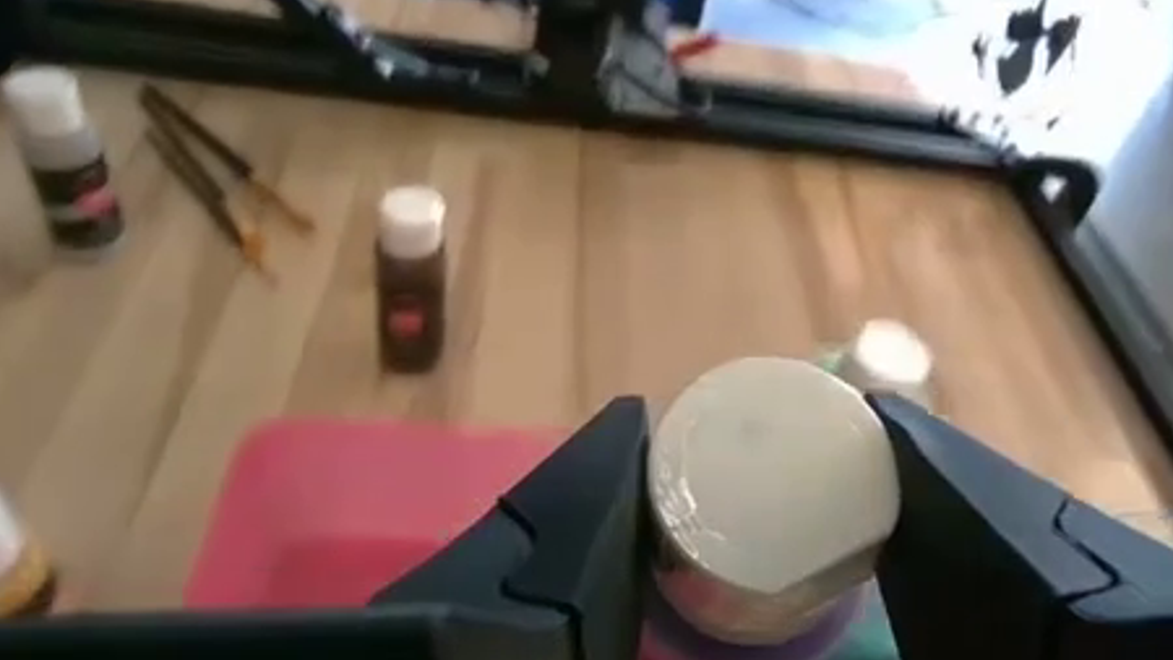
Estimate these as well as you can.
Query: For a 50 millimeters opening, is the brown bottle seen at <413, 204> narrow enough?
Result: Yep
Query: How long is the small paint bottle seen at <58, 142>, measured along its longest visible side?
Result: Approximately 96 millimeters.
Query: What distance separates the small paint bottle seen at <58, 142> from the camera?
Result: The small paint bottle seen at <58, 142> sits about 398 millimeters away.
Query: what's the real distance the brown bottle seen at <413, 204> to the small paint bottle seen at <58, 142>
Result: I get 178 millimeters.
